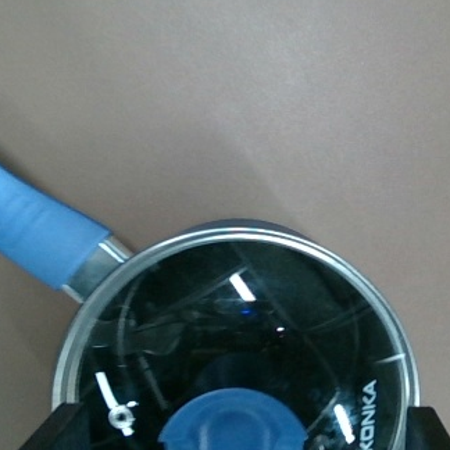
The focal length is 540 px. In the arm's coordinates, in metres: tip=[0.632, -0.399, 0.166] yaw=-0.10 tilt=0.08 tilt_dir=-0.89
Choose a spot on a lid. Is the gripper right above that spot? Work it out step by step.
Lid: pixel (256, 311)
Where the gripper would land: (251, 298)
Offset right in the picture: about 0.003 m
Offset up in the picture: about -0.008 m
Picture right, in the arm's axes = (cos(yaw), sin(yaw)) = (cos(-0.10), sin(-0.10)) = (0.995, -0.100)
Picture up, in the arm's axes = (-sin(yaw), cos(yaw)) = (0.100, 0.995)
Move = offset right * picture right + offset up * picture up = 0.003 * (0.995, -0.100) + (-0.008) * (0.100, 0.995) = (0.002, -0.008) m
Target = tip + move = (0.632, -0.399) + (0.002, -0.008) = (0.634, -0.407) m
Length of the move = sqrt(0.002^2 + (-0.008)^2) = 0.008 m
Lined up (within 0.02 m)? 0.008 < 0.02, so yes
